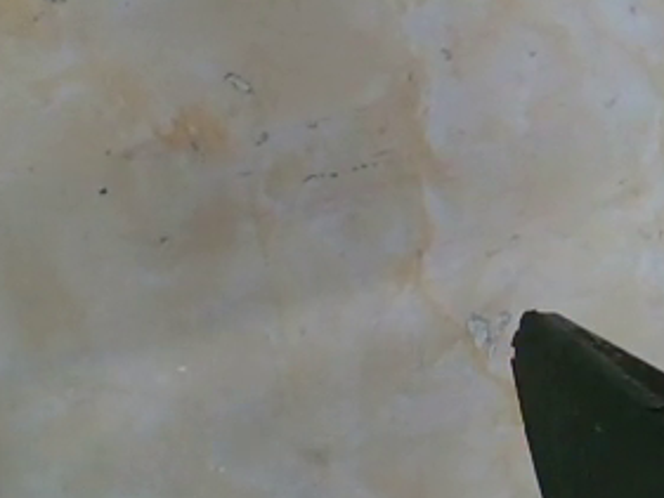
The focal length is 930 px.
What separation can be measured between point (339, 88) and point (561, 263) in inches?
2.93

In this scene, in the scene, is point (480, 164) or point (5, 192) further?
point (480, 164)

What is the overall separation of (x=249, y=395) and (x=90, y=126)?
0.071m

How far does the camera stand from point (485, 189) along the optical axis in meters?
0.223

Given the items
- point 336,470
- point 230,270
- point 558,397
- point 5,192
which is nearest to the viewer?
point 558,397

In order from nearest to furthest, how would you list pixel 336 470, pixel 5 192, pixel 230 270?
pixel 5 192 → pixel 230 270 → pixel 336 470

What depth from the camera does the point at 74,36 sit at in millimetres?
181

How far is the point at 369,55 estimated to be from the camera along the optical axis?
20.5cm

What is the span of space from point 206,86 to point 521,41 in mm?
76

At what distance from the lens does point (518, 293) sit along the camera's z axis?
233 millimetres

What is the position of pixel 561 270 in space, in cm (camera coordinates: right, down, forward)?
(5.7, 0.5, 23.6)

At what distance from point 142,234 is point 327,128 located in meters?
0.047

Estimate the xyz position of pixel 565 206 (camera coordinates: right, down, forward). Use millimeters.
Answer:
(57, -11, 232)

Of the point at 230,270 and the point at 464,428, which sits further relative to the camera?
the point at 464,428

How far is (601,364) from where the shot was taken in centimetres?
11.9

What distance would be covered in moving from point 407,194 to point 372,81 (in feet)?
0.091

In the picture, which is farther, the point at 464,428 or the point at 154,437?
the point at 464,428

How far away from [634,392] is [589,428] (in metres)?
0.014

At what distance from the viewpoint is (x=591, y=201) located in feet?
0.769

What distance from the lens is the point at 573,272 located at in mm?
237

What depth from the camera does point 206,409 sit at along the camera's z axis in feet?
0.688

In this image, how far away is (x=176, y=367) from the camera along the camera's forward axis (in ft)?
0.672

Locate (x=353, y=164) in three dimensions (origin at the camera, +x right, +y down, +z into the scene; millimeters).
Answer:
(5, -19, 209)
